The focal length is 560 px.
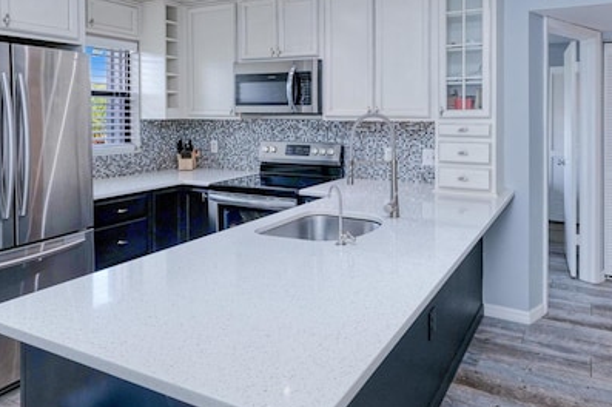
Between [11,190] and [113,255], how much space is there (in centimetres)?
93

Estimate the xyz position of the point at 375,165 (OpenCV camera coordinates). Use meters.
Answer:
(0.53, -0.29, 4.21)

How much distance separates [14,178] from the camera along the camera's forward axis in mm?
2708

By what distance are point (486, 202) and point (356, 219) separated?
914 mm

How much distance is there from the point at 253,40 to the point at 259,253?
8.46 ft

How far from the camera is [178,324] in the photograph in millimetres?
1376

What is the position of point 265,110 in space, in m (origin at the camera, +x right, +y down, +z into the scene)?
(-0.30, -0.70, 4.18)

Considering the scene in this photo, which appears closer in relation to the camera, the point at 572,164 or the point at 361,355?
the point at 361,355

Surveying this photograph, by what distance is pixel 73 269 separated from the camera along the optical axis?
122 inches

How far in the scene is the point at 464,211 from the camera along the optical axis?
291cm

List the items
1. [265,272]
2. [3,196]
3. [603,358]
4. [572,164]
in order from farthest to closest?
[572,164] > [603,358] > [3,196] > [265,272]

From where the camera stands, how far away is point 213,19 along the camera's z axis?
438cm

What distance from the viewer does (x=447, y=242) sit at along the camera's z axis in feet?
7.19

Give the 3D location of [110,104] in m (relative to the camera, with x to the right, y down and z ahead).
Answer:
(-1.55, -0.79, 4.42)

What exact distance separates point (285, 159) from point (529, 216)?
189 centimetres

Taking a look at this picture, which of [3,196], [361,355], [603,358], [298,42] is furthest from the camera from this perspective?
[298,42]

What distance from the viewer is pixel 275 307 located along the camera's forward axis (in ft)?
4.92

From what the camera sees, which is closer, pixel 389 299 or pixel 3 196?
pixel 389 299

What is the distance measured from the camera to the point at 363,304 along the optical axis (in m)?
1.50

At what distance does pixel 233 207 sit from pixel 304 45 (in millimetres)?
1275

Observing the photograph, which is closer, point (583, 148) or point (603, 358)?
point (603, 358)

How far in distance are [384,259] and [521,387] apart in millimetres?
1453

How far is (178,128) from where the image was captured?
16.5 feet
